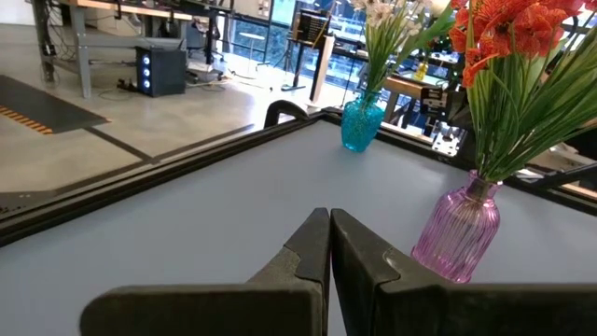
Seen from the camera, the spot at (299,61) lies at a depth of 183.6 in.
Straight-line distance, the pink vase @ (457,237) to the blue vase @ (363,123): 14.6 in.
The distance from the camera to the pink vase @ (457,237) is 11.1 in.
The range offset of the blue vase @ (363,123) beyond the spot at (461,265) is 12.6 in.
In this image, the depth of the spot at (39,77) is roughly 117.8 in.
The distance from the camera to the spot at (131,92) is 125.7 in.
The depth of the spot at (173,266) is 11.0 in.
